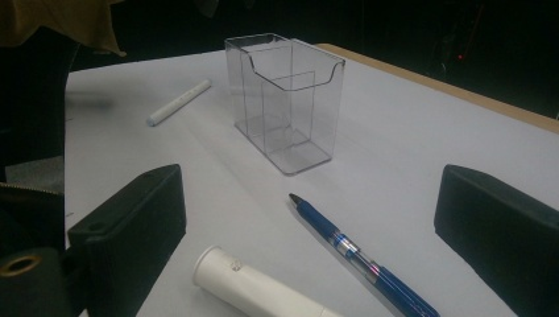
Is it more than 0.2 metres from the camera to the spot at pixel (67, 132)? (Y/N)
Answer:
Y
Is it more than 0.4 metres from the camera to the spot at pixel (162, 66)? (Y/N)
Answer:
Y
Is it more than 0.9 metres from the camera to the spot at pixel (114, 93)? (Y/N)
Answer:
N
Is it more than 0.18 metres from the camera to the spot at pixel (446, 108)? (Y/N)
Answer:
Y
Is it more than 0.1 metres from the camera to the spot at pixel (480, 289)? (Y/N)
Answer:
Y
Is it more than 0.71 metres from the camera to the spot at pixel (343, 93)? (Y/N)
Answer:
N
